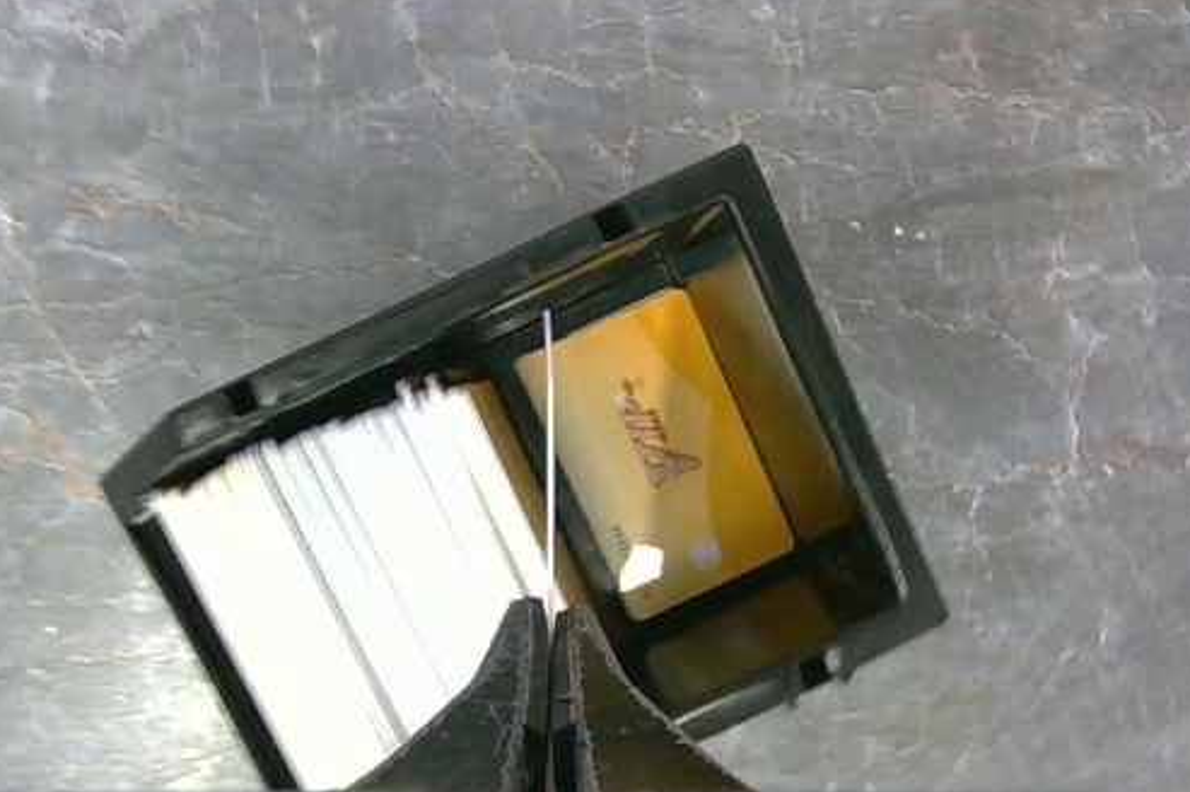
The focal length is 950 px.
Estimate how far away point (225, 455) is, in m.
0.227
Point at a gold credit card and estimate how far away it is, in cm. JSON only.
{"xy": [655, 450], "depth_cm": 28.2}
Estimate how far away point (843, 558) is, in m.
0.251
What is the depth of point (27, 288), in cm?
27.5
